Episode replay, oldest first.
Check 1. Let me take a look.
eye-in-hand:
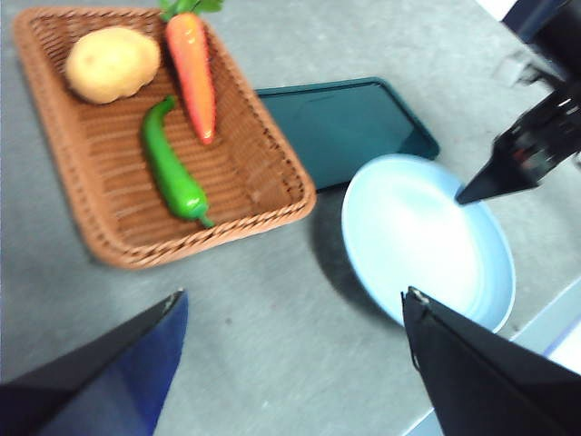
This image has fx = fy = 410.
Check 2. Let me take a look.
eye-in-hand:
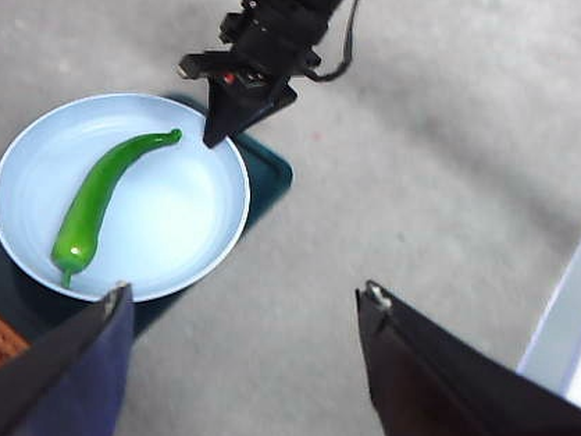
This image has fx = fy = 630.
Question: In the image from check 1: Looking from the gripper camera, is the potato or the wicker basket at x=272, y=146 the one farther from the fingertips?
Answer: potato

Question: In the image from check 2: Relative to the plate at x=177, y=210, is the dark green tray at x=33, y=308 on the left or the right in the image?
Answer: left

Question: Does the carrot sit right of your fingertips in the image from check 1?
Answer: no

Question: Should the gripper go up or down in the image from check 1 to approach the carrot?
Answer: up

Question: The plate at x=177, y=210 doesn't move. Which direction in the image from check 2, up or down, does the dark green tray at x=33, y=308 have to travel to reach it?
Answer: up

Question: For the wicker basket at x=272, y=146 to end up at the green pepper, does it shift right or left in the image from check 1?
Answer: left

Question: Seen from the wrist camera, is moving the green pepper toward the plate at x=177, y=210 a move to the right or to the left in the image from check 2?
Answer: right

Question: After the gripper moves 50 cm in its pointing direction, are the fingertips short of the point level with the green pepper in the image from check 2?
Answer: no

